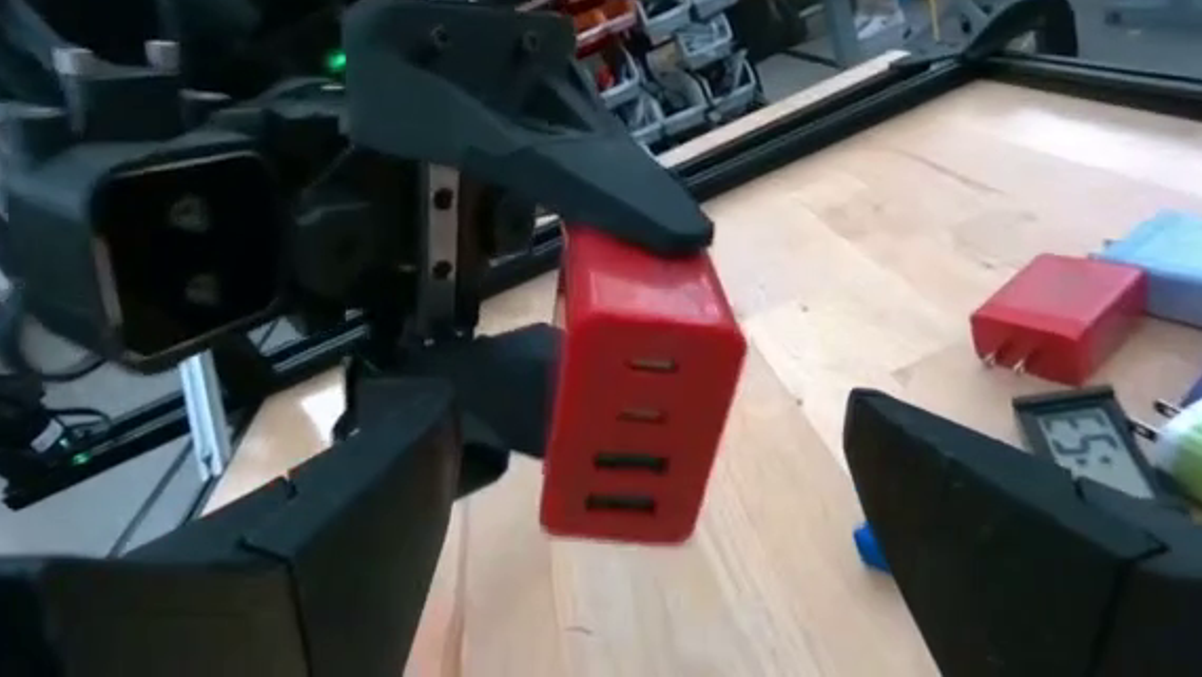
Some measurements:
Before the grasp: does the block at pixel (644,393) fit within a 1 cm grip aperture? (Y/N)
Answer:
N
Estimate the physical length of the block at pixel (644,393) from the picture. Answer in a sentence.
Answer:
It's about 4.9 cm long.
